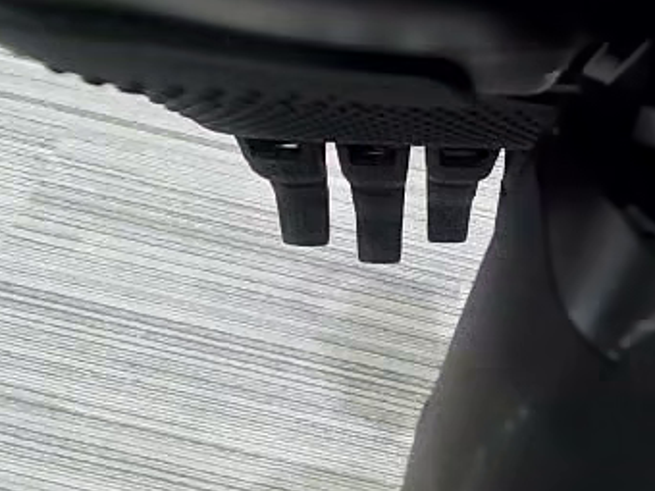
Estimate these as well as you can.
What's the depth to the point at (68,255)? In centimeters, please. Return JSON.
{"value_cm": 69.6}
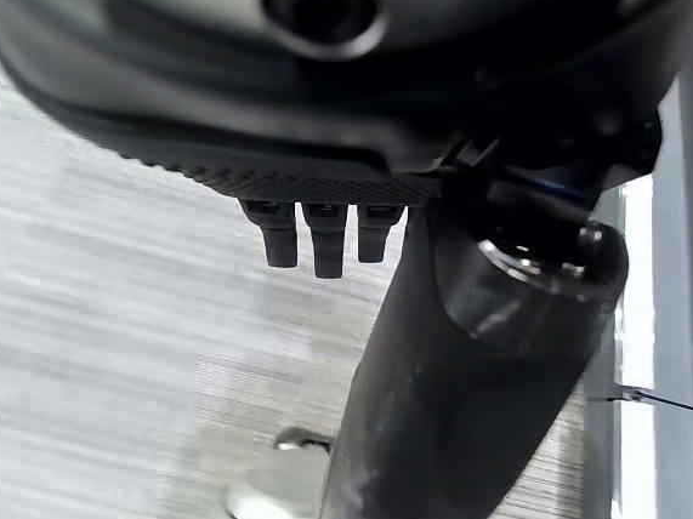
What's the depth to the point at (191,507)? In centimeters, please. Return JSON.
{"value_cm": 52.6}
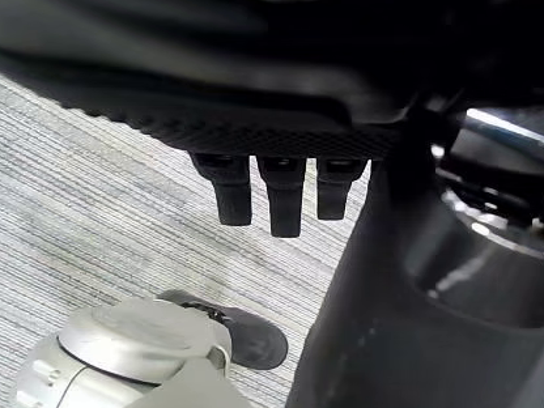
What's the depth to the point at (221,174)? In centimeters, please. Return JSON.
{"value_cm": 13.0}
